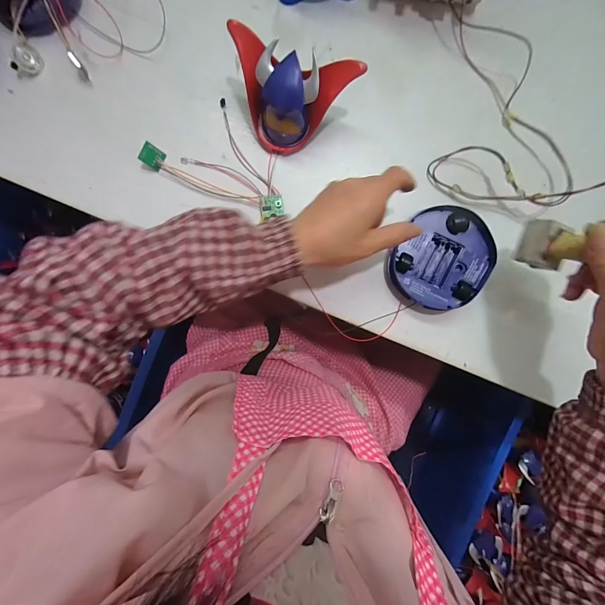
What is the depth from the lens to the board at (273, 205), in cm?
34.2
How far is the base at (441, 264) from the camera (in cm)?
34.0
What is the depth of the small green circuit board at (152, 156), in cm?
33.8
